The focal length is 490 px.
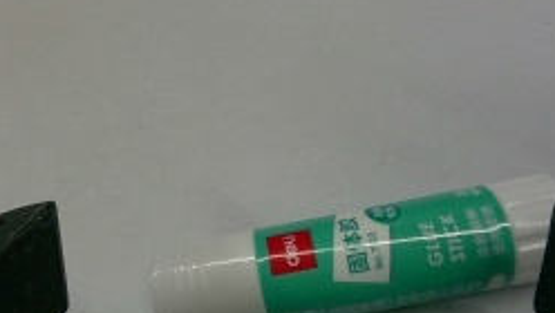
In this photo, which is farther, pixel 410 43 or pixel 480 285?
pixel 410 43

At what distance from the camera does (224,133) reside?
0.551 feet

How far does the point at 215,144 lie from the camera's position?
0.543 feet

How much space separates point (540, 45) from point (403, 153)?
6.5cm

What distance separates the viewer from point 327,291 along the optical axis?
4.34 inches

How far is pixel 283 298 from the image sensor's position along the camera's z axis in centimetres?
11.0

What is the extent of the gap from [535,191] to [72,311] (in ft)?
0.42

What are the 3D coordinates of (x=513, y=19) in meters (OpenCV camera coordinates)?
(0.084, -0.049, 0.180)

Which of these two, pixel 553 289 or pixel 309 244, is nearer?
pixel 553 289

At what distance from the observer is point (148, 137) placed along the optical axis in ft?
0.56

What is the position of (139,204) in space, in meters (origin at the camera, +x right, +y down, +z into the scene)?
(-0.045, 0.016, 0.155)

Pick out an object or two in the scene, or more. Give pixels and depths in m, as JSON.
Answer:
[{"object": "glue stick", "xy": [363, 258], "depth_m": 0.110}]

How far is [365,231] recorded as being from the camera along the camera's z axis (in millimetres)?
113

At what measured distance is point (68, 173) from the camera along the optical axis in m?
0.17

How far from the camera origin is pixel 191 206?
0.15 meters

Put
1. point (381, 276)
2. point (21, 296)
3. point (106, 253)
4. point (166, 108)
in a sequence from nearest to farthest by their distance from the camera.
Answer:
point (21, 296)
point (381, 276)
point (106, 253)
point (166, 108)

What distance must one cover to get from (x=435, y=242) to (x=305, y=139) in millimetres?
62

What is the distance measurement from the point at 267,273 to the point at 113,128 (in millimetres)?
95
